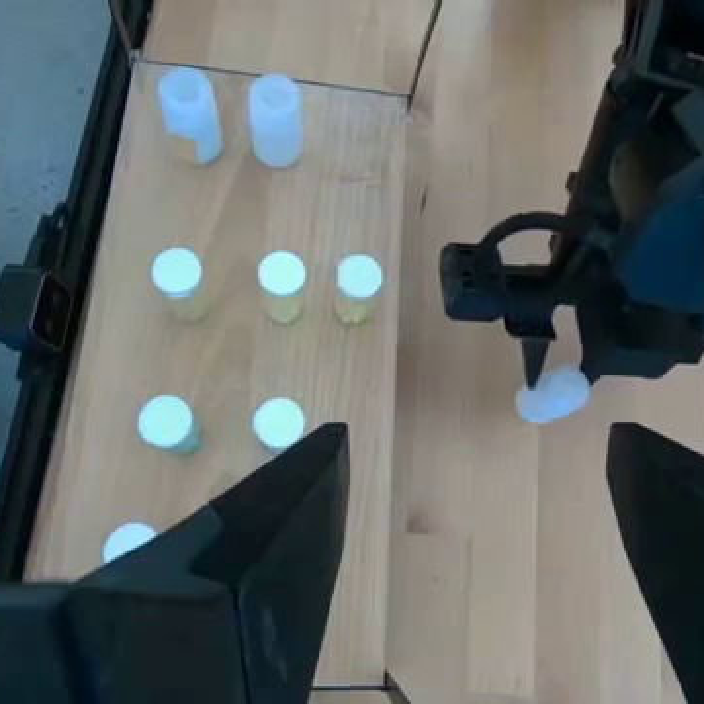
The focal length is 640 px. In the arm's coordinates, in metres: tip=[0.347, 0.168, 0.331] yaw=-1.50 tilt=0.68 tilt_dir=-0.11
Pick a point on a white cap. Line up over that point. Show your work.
White cap: at (280, 413)
Spot straight below the gripper: (355, 527)
Gap right in the image ~ -0.046 m
Gap up in the image ~ 0.055 m
Image right, in the arm's axes = (cos(yaw), sin(yaw)) = (cos(-1.50), sin(-1.50)) = (0.071, -0.997)
Image up, in the arm's axes = (-sin(yaw), cos(yaw)) = (0.997, 0.071)
Move = gap right * image right + gap up * image up = -0.046 * (0.071, -0.997) + 0.055 * (0.997, 0.071) = (0.052, 0.050) m
Goal = tip + move = (0.347, 0.168) + (0.052, 0.050) = (0.399, 0.218) m
Distance to move = sqrt(0.052**2 + 0.050**2) = 0.072 m
Lined up before the move (within 0.02 m)? 0.072 >= 0.02, so no
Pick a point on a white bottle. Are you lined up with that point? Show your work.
White bottle: at (276, 98)
Spot straight below the gripper: (355, 527)
Gap right in the image ~ -0.061 m
Gap up in the image ~ 0.251 m
Image right, in the arm's axes = (cos(yaw), sin(yaw)) = (cos(-1.50), sin(-1.50)) = (0.071, -0.997)
Image up, in the arm's axes = (-sin(yaw), cos(yaw)) = (0.997, 0.071)
Move = gap right * image right + gap up * image up = -0.061 * (0.071, -0.997) + 0.251 * (0.997, 0.071) = (0.246, 0.079) m
Goal = tip + move = (0.347, 0.168) + (0.246, 0.079) = (0.593, 0.247) m
Distance to move = sqrt(0.246**2 + 0.079**2) = 0.258 m
Lined up (within 0.02 m)? 0.258 >= 0.02, so no
